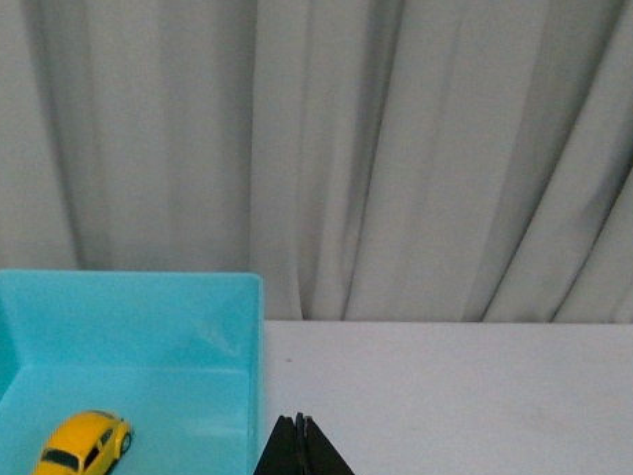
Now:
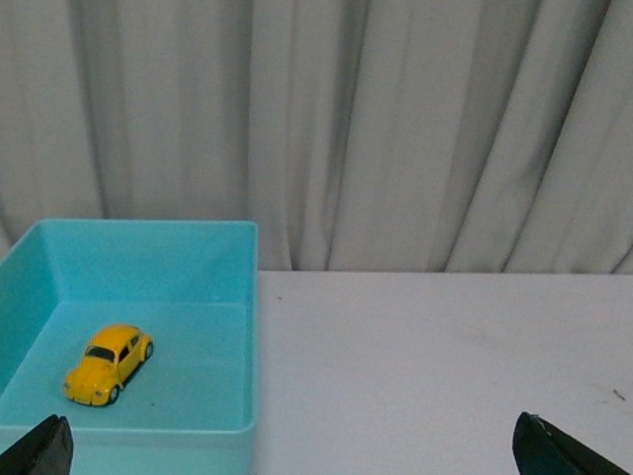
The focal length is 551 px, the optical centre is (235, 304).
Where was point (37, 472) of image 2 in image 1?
on the gripper
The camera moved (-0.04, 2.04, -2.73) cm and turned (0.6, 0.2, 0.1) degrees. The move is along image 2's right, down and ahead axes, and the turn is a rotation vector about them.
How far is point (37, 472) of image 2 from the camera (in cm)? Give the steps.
In image 1: it moves with the camera, so can't triangulate
Depth ≈ 8.6 cm
